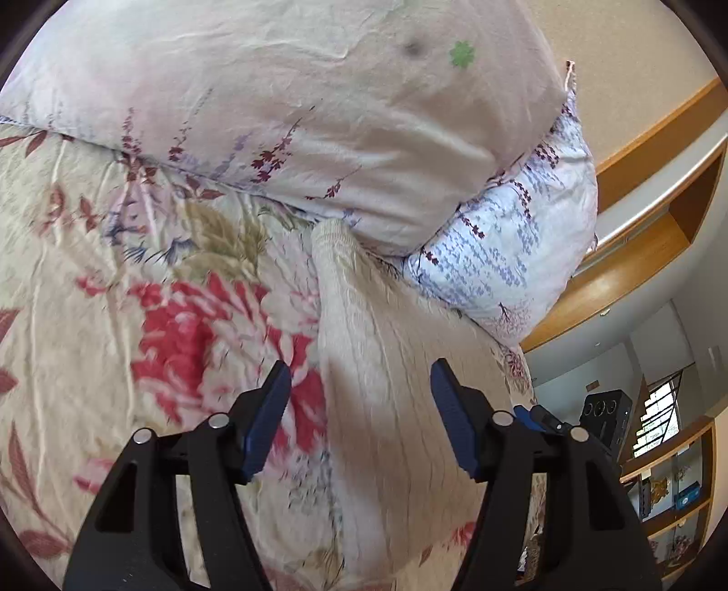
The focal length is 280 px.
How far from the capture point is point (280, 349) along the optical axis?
6.69 inches

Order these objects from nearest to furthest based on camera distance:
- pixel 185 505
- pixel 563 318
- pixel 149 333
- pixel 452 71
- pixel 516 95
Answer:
1. pixel 185 505
2. pixel 149 333
3. pixel 452 71
4. pixel 516 95
5. pixel 563 318

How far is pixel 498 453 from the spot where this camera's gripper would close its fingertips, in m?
0.08

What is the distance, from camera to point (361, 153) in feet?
0.59

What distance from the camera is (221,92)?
10.7 cm

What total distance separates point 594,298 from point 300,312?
1.85 m

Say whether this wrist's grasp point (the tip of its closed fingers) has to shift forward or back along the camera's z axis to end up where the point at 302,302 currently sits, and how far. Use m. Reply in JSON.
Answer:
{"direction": "forward", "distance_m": 0.073}

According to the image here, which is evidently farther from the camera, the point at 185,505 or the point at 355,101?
the point at 355,101

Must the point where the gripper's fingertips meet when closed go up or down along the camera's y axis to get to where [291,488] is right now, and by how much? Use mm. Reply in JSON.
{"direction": "down", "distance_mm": 67}

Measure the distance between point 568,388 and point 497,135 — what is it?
219.00 inches

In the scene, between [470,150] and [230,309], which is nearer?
[230,309]

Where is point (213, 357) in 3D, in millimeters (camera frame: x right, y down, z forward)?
(-81, 33, 134)

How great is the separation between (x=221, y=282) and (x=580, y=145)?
1.660ft

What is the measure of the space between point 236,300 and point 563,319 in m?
1.85

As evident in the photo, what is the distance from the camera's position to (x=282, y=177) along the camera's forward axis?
0.602ft

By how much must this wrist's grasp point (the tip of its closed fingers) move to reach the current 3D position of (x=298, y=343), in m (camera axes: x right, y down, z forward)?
(-0.043, -0.004, 0.052)

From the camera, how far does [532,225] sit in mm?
339

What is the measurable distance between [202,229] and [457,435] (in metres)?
0.18

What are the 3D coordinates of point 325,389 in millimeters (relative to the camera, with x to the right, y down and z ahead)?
(-24, 59, 171)

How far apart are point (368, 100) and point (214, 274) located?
144 mm

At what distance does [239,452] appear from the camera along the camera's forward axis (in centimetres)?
6.5

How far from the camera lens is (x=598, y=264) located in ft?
4.29

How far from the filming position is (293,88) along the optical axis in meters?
0.12

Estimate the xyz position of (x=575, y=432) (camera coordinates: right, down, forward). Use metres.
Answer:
(0.068, 0.043, 0.062)

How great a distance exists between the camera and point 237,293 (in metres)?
0.17

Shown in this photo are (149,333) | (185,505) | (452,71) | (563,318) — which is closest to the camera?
(185,505)

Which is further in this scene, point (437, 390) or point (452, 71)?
point (452, 71)
